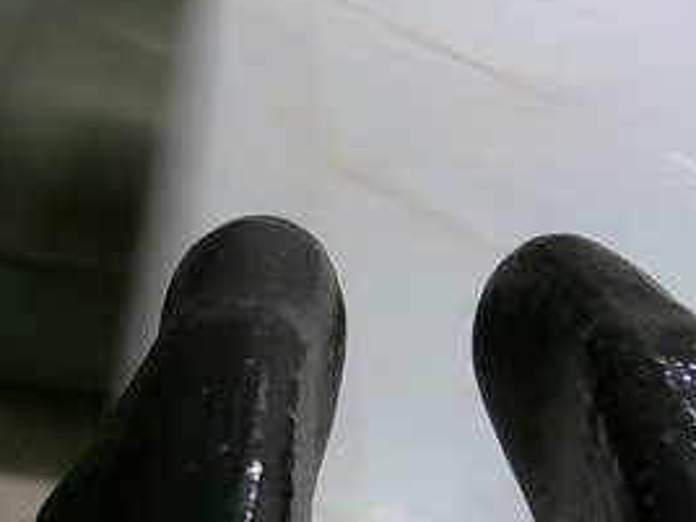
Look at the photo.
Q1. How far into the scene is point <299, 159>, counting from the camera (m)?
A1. 0.305 meters.

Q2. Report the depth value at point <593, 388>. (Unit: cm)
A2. 7.6 centimeters.

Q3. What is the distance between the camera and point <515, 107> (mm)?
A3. 378 millimeters.

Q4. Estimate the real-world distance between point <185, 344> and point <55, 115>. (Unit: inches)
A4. 32.9 inches.

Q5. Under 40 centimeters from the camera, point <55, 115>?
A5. No.

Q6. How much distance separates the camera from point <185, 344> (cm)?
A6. 7.4 centimeters.

